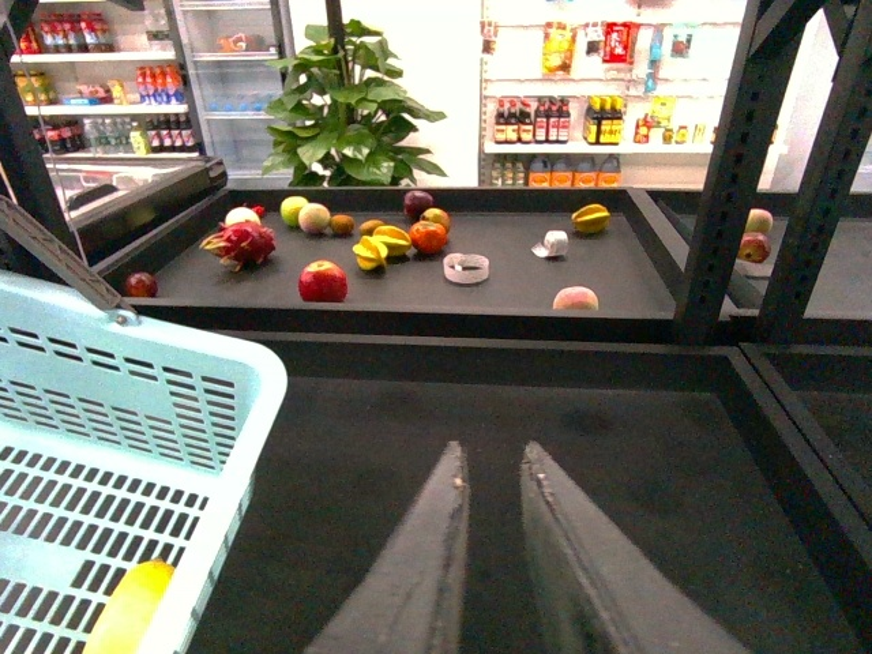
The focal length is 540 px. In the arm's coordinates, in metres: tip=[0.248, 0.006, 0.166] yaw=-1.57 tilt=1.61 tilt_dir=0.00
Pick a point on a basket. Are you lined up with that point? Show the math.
Basket: pixel (164, 408)
Going straight down, the gripper lands: below the picture
Error right in the picture ~ -0.249 m
Error up in the picture ~ 0.302 m
Picture right, in the arm's axes = (cos(yaw), sin(yaw)) = (cos(-1.57), sin(-1.57)) = (0.001, -1.000)
Picture up, in the arm's axes = (-sin(yaw), cos(yaw)) = (1.000, 0.001)
Move = error right * picture right + error up * picture up = -0.249 * (0.001, -1.000) + 0.302 * (1.000, 0.001) = (0.302, 0.249) m
Goal = tip + move = (0.248, 0.006) + (0.302, 0.249) = (0.550, 0.255) m
Distance to move = sqrt(0.302**2 + 0.249**2) = 0.391 m
Lined up (within 0.02 m)? 0.391 >= 0.02, so no
